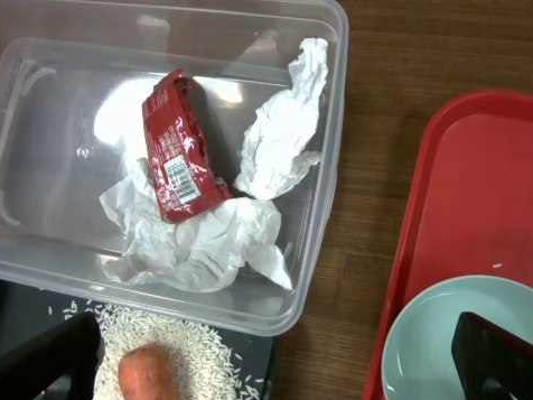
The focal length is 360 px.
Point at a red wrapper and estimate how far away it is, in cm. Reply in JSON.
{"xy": [192, 191], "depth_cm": 26.3}
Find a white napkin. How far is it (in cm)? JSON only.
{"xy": [276, 164], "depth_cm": 25.4}
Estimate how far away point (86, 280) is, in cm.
21.7
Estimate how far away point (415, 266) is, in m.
0.270
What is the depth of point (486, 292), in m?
0.255
